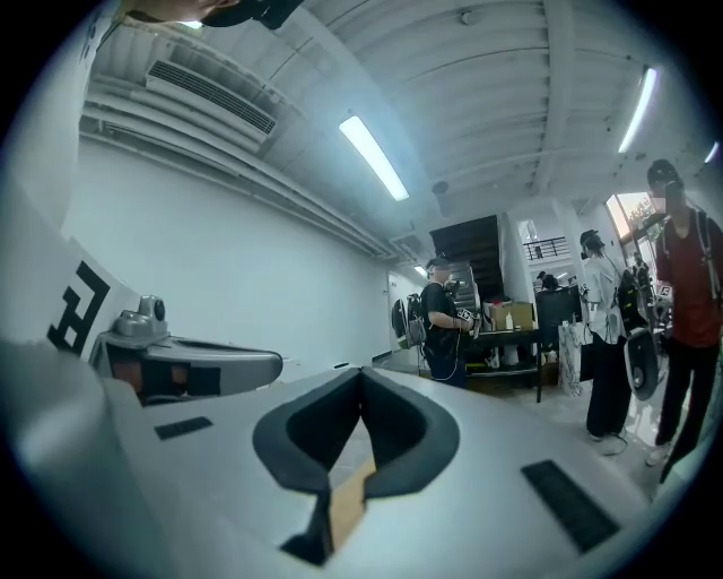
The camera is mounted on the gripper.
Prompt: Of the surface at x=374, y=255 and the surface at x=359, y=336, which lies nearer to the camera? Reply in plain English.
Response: Of the surface at x=374, y=255 and the surface at x=359, y=336, the one in front from the camera's view is the surface at x=359, y=336.

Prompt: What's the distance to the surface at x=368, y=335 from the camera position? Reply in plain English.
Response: The surface at x=368, y=335 appears at a camera distance of 3.15 m.

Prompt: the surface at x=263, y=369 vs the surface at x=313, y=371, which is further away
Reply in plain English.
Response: Comparing the surface at x=263, y=369 with the surface at x=313, y=371, the object at greater depth is the surface at x=313, y=371.

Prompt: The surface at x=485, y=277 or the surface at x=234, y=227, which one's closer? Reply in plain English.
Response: Of the two, the surface at x=234, y=227 and the surface at x=485, y=277, the one nearest the camera is the surface at x=234, y=227.

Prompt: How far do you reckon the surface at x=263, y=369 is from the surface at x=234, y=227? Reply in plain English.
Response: A straight line from the surface at x=263, y=369 to the surface at x=234, y=227 would be 1.96 m long.

